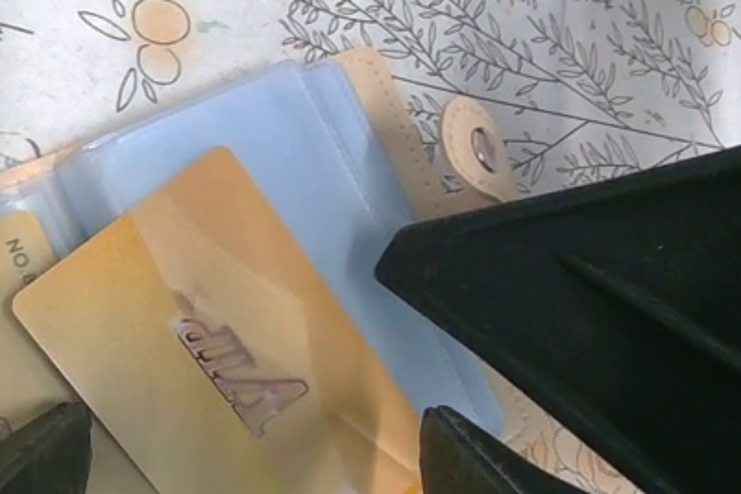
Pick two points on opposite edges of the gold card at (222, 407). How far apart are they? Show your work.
True size ≈ 5.5 cm
Edge pixels: (142, 470), (344, 311)
Size in the image = √((344 - 142)² + (470 - 311)²) = 257 px
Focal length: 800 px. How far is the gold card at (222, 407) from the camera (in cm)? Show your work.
Depth = focal length · true size / size in the image = 800 · 5.5 / 257 = 17.1 cm
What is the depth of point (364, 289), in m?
0.181
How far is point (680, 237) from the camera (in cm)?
13.2
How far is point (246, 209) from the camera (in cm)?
16.6
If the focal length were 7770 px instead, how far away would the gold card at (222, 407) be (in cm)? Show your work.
Depth = focal length · true size / size in the image = 7770 · 5.5 / 257 = 166.3 cm
